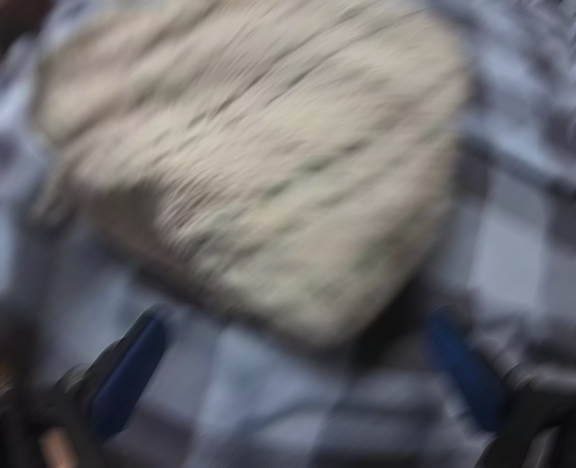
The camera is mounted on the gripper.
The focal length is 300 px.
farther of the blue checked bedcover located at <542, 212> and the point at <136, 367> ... blue checked bedcover located at <542, 212>
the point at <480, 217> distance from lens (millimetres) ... 140
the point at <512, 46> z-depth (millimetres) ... 199
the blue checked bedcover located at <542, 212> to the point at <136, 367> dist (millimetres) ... 226
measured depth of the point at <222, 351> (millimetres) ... 124
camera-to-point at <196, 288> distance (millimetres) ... 125
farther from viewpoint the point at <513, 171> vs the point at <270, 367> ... point at <513, 171>
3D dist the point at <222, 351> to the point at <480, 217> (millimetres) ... 148
